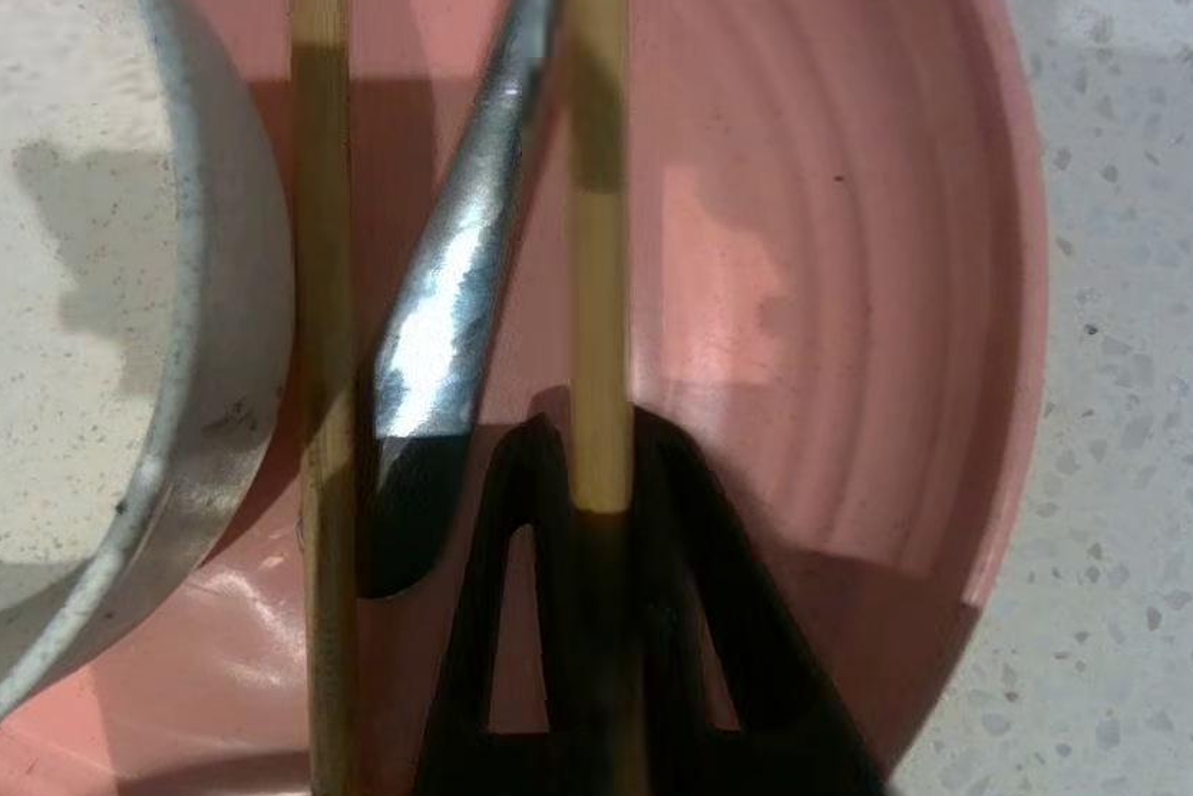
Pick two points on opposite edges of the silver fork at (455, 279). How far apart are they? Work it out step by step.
Real span ≈ 1.4 cm
Endpoints: (408, 269), (503, 290)
Span in pixels = √((503 − 408)² + (290 − 269)²) = 97 px
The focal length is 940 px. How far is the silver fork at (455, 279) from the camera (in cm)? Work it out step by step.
Depth = focal length × real span / span in pixels = 940 × 1.4 / 97 = 13.6 cm
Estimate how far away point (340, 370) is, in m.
0.125
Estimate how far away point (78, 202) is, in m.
0.135
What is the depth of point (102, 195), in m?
0.135
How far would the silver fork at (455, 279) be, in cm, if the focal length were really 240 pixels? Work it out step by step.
Depth = focal length × real span / span in pixels = 240 × 1.4 / 97 = 3.5 cm
